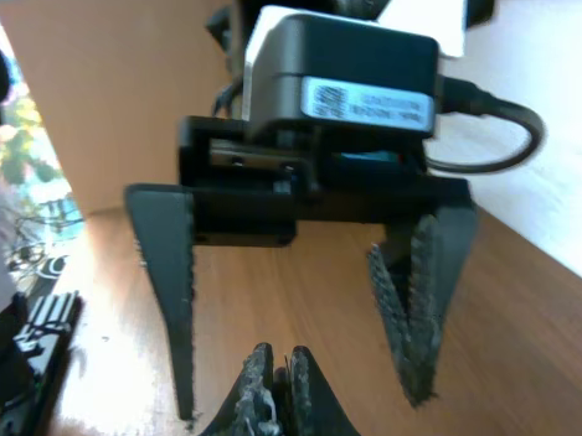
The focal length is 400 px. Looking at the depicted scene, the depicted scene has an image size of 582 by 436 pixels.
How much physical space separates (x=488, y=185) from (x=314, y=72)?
2.458 feet

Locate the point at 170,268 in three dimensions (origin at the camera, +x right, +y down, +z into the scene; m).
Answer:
(-0.039, 0.016, 0.132)

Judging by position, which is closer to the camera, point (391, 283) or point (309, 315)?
point (391, 283)

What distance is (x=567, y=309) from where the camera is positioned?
532 millimetres

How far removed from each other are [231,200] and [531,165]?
0.628 metres

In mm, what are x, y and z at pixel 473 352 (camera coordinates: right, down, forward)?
(221, 163, 487)

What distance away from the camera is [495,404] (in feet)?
1.393

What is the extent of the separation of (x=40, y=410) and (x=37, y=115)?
615 millimetres

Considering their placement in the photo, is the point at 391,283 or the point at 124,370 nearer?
the point at 391,283

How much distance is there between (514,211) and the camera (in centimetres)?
69.8

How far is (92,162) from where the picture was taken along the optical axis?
0.897 metres

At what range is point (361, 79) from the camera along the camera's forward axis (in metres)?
0.099

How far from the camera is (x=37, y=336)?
21.74 inches

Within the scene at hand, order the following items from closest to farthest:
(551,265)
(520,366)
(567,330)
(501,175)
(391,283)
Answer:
(391,283) → (520,366) → (567,330) → (551,265) → (501,175)

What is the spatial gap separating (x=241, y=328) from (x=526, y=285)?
41.5 centimetres

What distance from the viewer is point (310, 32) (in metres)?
0.097

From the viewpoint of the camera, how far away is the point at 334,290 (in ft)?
2.021

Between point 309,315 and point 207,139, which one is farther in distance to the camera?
point 309,315

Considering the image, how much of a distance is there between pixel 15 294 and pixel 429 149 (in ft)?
2.727

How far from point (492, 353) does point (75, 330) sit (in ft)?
1.885

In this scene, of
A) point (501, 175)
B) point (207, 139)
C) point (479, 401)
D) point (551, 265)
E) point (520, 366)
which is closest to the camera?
point (207, 139)

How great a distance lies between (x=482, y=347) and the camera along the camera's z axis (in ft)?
1.613

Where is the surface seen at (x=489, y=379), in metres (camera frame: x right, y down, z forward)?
(0.224, 0.183, 0.453)
